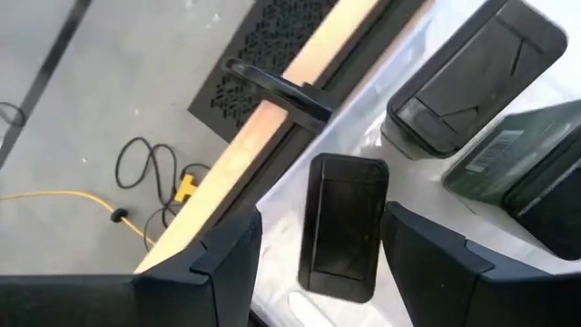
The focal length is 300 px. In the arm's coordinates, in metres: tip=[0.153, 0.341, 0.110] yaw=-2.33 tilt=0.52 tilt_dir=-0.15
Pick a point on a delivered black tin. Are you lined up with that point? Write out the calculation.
Delivered black tin: pixel (345, 245)
Spot straight below the gripper: (322, 217)
Error right in the picture: about 0.007 m
Error up in the picture: about -0.011 m
Picture right, in the arm's axes = (cos(yaw), sin(yaw)) = (cos(-2.33), sin(-2.33)) = (-0.688, -0.725)
Picture up, in the arm's axes = (-sin(yaw), cos(yaw)) = (0.725, -0.688)
Move = error right * picture right + error up * picture up = 0.007 * (-0.688, -0.725) + (-0.011) * (0.725, -0.688) = (-0.013, 0.002) m
Goal = tip + move = (0.153, 0.341) + (-0.013, 0.002) = (0.140, 0.343) m
Distance to move = sqrt((-0.013)^2 + 0.002^2) = 0.013 m
Lined up (within 0.02 m)? 0.013 < 0.02, so yes
